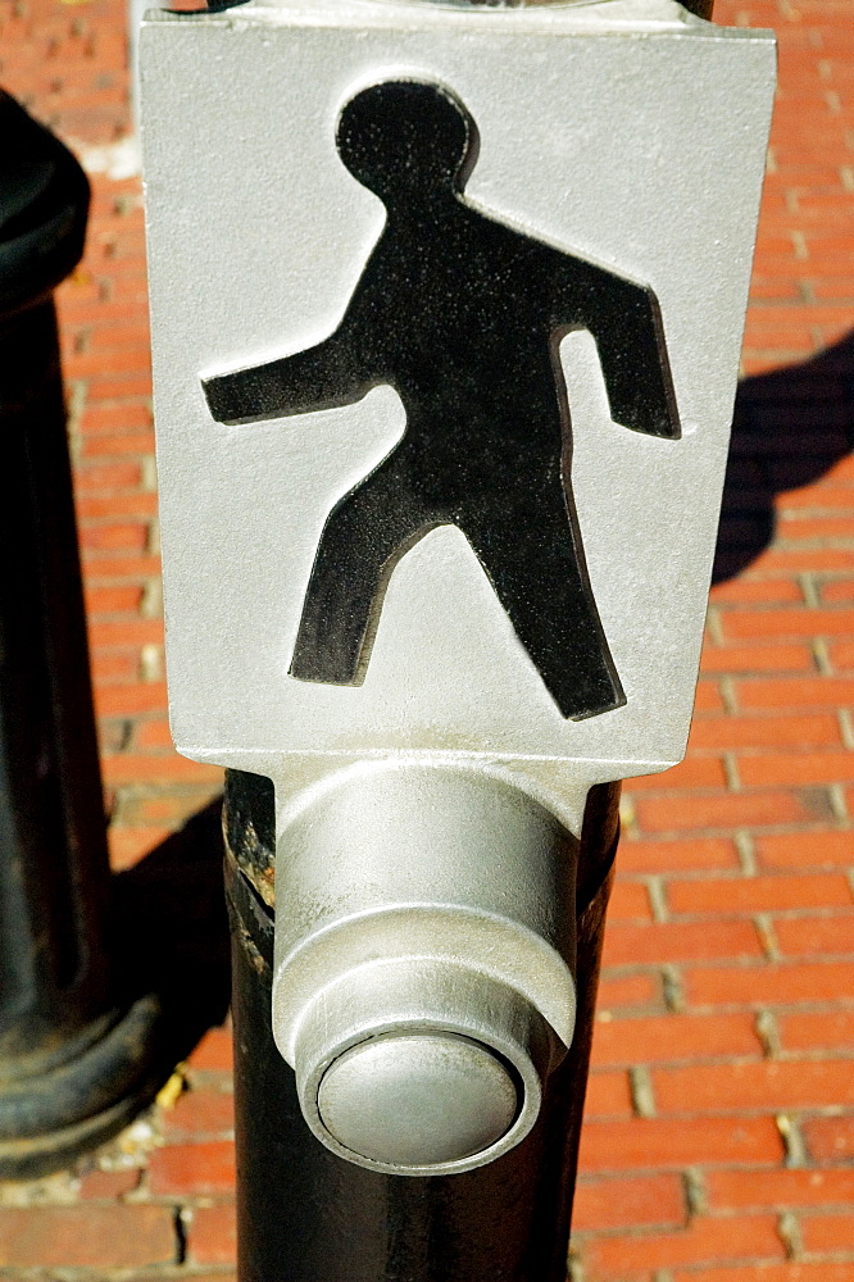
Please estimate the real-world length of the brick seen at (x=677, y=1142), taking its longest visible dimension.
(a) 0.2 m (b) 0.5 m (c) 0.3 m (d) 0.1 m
(a)
